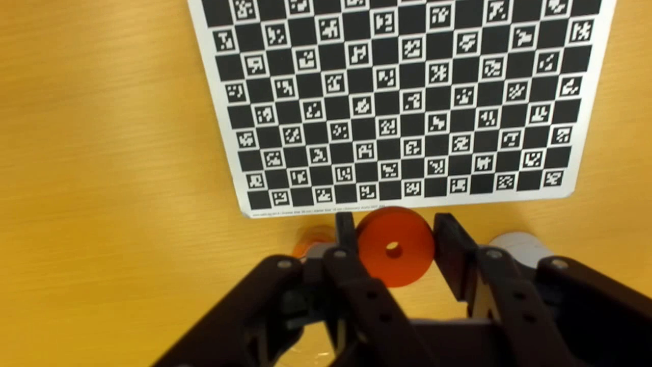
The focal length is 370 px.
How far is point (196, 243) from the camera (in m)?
0.378
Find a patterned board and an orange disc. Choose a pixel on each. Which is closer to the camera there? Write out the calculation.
Patterned board: pixel (397, 102), depth ≈ 29.8 cm
Orange disc: pixel (395, 233), depth ≈ 16.2 cm
Compare the depths: 16.2 < 29.8
Closer to the camera: orange disc
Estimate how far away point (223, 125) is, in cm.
31.3
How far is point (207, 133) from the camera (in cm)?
33.0
